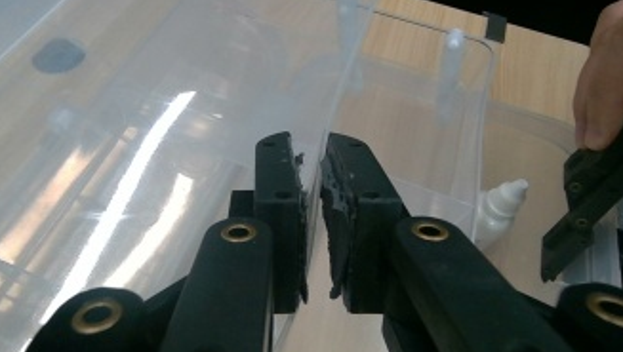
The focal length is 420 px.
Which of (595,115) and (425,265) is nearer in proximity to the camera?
(425,265)

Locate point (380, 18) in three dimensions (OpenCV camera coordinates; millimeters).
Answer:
(75, -176, 466)

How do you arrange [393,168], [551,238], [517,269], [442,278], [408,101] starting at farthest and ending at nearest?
1. [408,101]
2. [393,168]
3. [517,269]
4. [551,238]
5. [442,278]

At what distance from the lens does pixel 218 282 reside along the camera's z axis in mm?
63

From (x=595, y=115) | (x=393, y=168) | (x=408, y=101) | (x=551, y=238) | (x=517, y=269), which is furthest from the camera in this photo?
(x=408, y=101)

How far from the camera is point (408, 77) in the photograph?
421 mm

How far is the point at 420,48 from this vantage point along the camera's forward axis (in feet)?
1.46

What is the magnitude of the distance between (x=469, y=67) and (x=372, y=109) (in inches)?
4.96

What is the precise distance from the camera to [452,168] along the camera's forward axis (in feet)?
1.20

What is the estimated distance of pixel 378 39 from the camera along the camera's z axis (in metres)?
0.45

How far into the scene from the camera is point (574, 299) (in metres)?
0.06

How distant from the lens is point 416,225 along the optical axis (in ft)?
0.26

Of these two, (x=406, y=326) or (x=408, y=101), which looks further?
(x=408, y=101)

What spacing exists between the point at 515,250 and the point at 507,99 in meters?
0.17

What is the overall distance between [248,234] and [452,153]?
32.8 centimetres

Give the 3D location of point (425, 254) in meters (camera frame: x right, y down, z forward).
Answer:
(0.019, 0.013, 0.072)

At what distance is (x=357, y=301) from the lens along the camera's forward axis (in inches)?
3.52

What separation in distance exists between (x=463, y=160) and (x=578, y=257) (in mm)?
141

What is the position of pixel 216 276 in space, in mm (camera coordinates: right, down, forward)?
(-15, 16, 64)

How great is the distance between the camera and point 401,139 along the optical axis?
37.5 centimetres

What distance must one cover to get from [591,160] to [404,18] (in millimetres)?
309

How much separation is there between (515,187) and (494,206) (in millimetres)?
19

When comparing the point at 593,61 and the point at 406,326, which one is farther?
the point at 593,61
